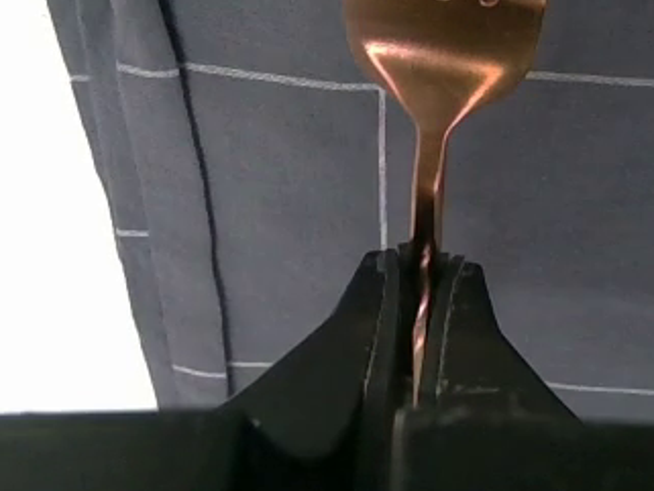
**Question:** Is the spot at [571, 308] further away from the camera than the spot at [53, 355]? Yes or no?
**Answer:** No.

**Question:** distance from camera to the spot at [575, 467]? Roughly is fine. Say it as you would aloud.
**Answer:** Three centimetres.

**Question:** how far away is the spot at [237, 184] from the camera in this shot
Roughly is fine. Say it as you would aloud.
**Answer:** Eighteen centimetres.

